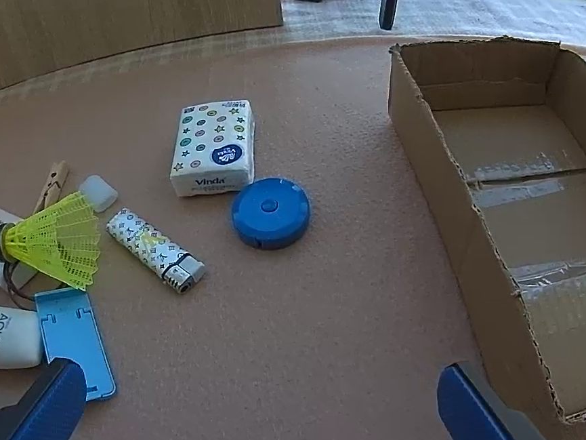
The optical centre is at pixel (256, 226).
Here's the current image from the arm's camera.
1. Estimate where the yellow shuttlecock is relative to the camera in 3D, returning x, y, z in centimetres with axes x right, y down, z forward.
(-12.1, -0.1, 22.9)
